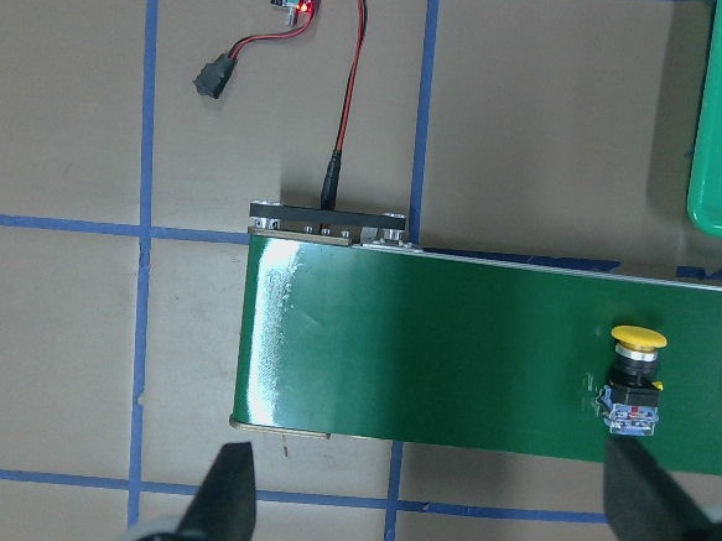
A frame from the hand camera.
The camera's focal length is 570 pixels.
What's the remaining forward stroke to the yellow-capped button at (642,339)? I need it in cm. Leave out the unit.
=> 26.9
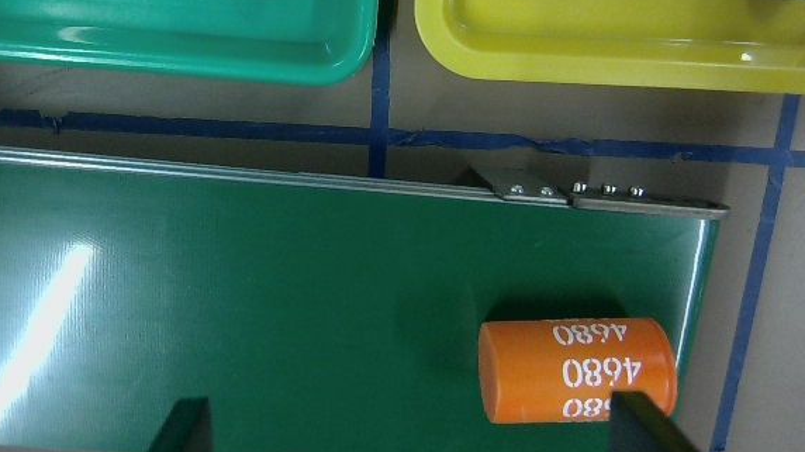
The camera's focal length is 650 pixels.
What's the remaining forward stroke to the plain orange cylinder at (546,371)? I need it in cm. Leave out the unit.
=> 11.6
